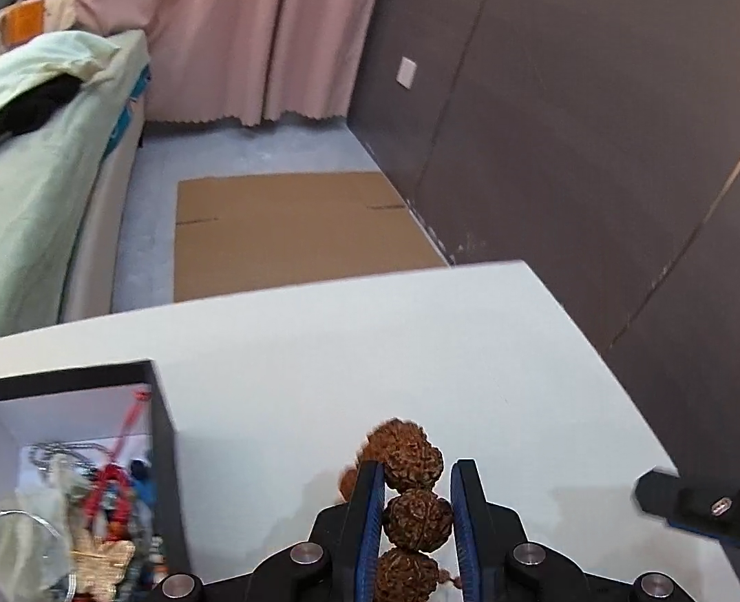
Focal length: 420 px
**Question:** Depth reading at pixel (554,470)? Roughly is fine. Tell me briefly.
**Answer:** Somewhere near 21 cm.

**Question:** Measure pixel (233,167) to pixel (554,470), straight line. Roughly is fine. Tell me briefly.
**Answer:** Estimated: 130 cm.

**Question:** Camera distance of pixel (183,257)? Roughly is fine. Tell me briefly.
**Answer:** It's about 93 cm away.

